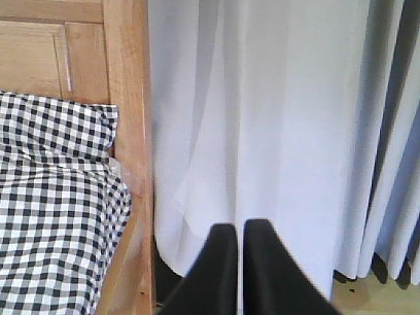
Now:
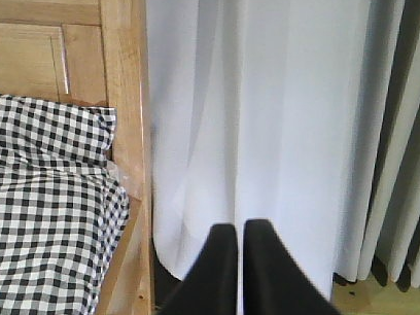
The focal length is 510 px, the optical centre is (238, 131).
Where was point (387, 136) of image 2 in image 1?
[387, 134]
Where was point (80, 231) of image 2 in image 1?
[83, 226]
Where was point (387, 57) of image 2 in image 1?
[387, 55]
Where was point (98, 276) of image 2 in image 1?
[100, 271]
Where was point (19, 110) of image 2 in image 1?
[22, 107]
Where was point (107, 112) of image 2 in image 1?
[109, 109]
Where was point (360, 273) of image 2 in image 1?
[360, 270]
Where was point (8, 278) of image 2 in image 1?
[12, 272]
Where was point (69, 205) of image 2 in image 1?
[72, 201]
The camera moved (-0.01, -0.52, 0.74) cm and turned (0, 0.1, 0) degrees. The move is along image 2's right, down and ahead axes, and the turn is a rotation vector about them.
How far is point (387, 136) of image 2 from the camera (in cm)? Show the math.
In image 1: (387, 134)
Lens distortion: small
With the camera's turn undone = (387, 134) rotated by (0, -0.1, 0) degrees = (386, 134)
Shift in y = 134 - 136 = -2 px, too small to triangulate
Depth ≈ 115.7 cm
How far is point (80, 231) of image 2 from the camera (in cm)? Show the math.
In image 1: (83, 226)
Lens distortion: small
With the camera's turn undone = (83, 226) rotated by (0, -0.1, 0) degrees = (82, 226)
Shift in y = 226 - 231 = -5 px, too small to triangulate
Depth ≈ 71.9 cm
